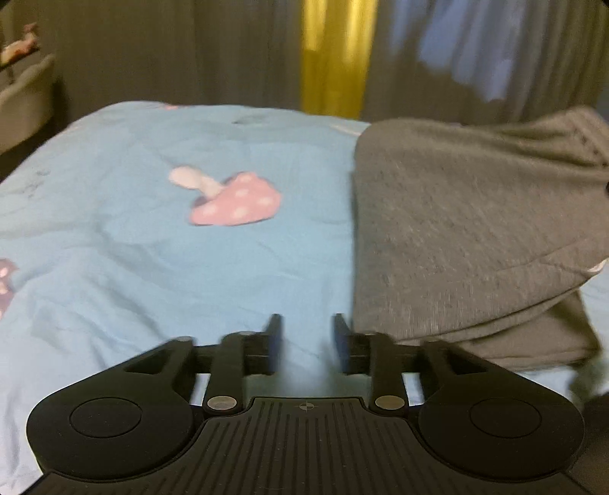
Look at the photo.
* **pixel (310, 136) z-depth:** 461 millimeters
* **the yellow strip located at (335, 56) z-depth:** 984 millimeters
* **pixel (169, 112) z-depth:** 511 millimeters
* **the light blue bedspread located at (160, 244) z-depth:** 288 millimeters
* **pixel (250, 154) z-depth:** 408 millimeters
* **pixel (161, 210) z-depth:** 320 millimeters
